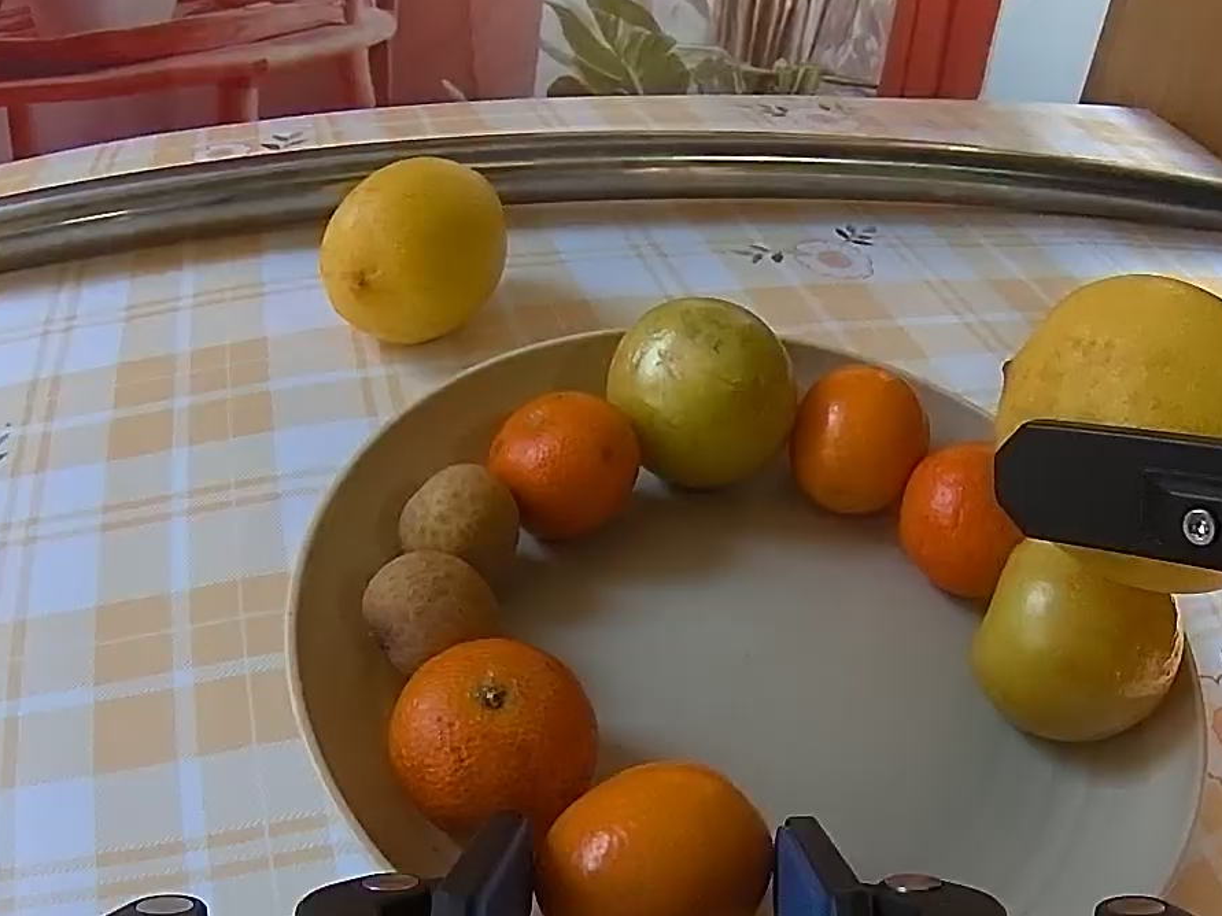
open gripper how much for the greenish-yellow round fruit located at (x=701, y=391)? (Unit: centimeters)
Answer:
4.3 centimeters
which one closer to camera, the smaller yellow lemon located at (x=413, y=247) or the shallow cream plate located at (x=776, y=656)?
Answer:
the shallow cream plate
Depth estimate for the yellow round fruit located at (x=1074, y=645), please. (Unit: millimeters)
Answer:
194 millimeters
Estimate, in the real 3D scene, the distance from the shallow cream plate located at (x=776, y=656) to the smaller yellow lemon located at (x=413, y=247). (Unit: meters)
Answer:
0.150 meters
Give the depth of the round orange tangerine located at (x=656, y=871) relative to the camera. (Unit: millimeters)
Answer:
133 millimeters
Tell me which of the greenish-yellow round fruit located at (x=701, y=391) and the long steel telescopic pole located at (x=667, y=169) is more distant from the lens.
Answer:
the long steel telescopic pole
